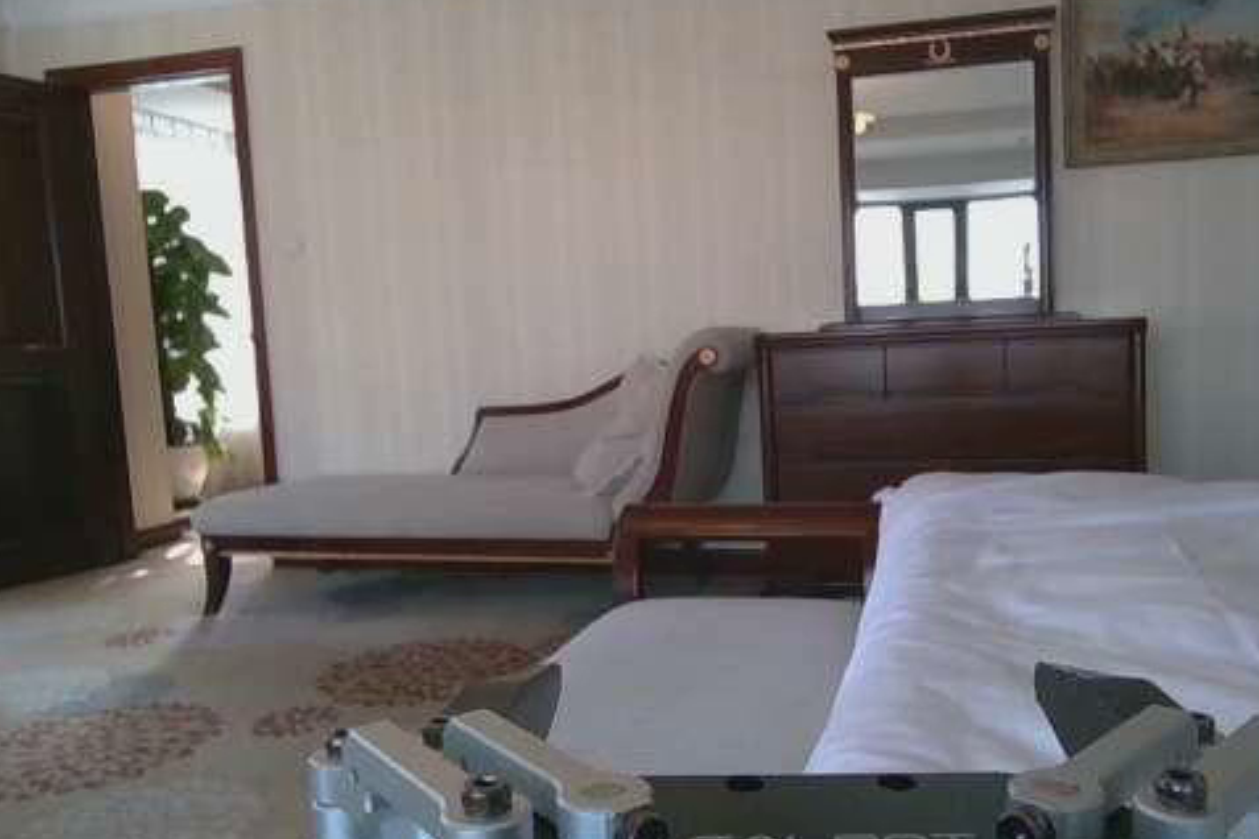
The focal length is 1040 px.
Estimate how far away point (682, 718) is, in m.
1.18
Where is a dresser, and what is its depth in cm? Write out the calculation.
Pixel: (872, 407)
Edges: (760, 415), (1143, 401)
Apparent span = sqrt((1143 - 760)^2 + (415 - 401)^2) = 383 px
Physical span: about 114.0 cm
Depth = focal length * physical span / apparent span = 1040 * 114.0 / 383 = 309.6 cm
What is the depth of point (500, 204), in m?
3.88
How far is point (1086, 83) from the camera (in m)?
3.38
